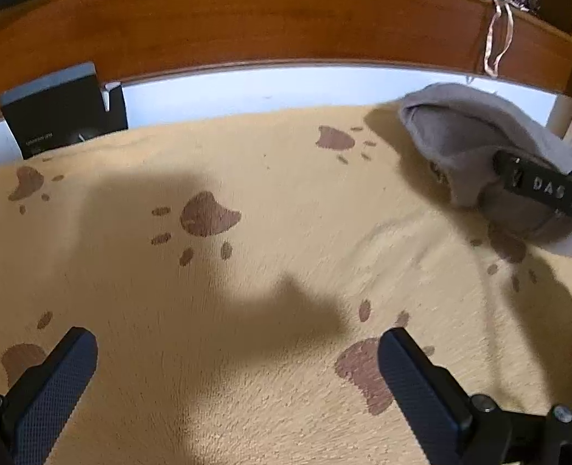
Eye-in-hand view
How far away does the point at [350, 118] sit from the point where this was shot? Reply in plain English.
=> The scene depth at the point at [350, 118] is 0.336 metres.
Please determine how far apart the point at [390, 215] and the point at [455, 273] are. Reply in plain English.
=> Between the point at [390, 215] and the point at [455, 273], the distance is 0.065 metres.
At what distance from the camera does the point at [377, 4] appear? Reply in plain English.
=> Seen from the camera, the point at [377, 4] lies at a depth of 0.275 metres.
